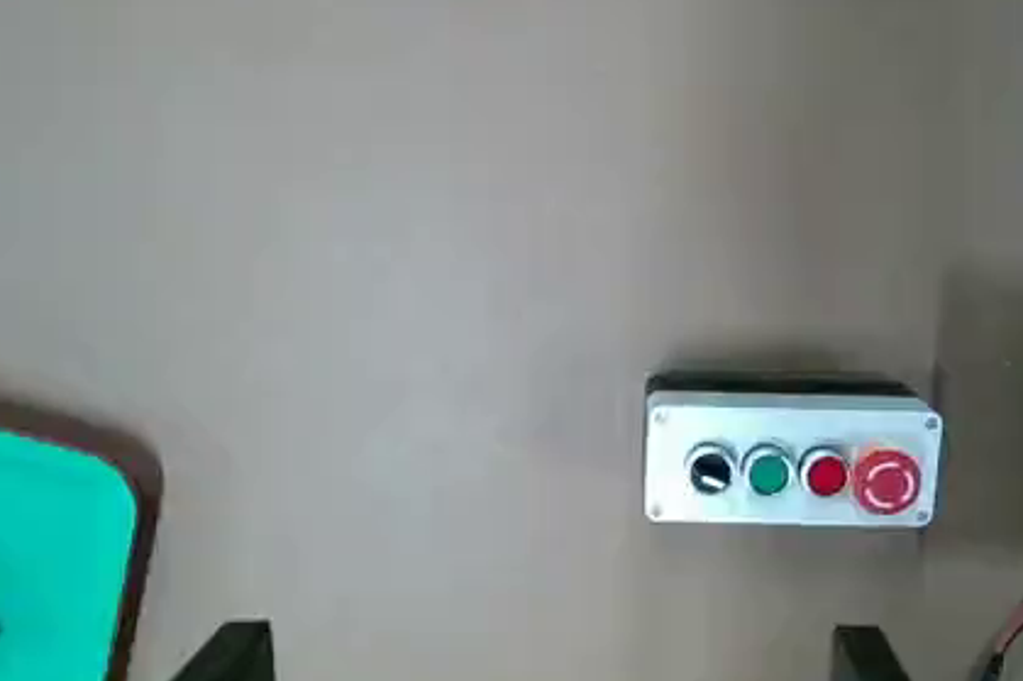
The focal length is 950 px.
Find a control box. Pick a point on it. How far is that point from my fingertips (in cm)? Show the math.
Where the fingertips would meet: pixel (559, 640), depth ≈ 15.6 cm
Control box: pixel (794, 457), depth ≈ 54.9 cm
Ahead = object depth − fingertip depth = 54.9 − 15.6 = 39.3 cm
Right of the fingertips ≈ 11.5 cm
Down from the fingertips ≈ 2.1 cm
Straight-line distance = √(ahead² + right² + down²) = √(39.3² + 11.5² + 2.1²) = 41.0 cm
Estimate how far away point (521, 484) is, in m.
0.628
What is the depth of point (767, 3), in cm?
56.1
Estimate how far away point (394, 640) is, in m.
0.653
